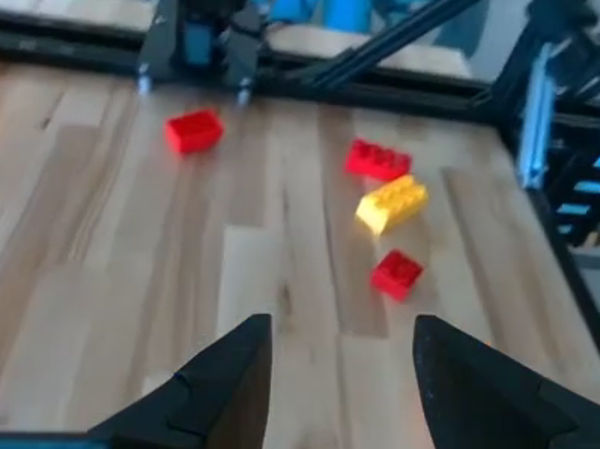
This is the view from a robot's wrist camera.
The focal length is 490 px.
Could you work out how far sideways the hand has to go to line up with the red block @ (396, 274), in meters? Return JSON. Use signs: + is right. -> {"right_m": 0.06}
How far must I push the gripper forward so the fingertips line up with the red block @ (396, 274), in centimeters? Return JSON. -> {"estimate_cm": 27}
